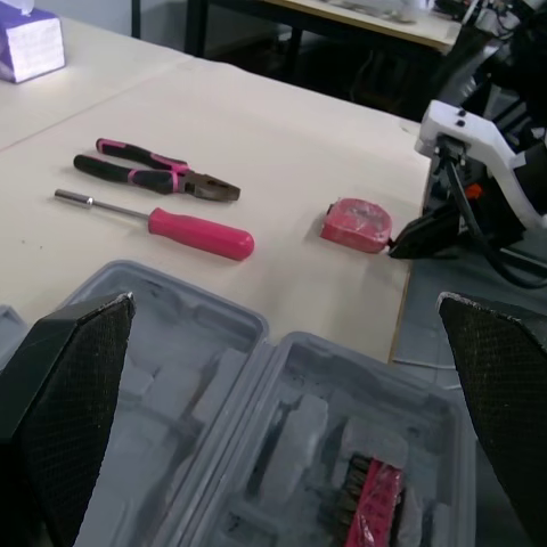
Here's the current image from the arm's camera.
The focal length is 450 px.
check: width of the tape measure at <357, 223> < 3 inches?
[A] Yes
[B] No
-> A
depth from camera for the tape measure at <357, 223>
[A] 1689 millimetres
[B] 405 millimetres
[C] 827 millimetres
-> B
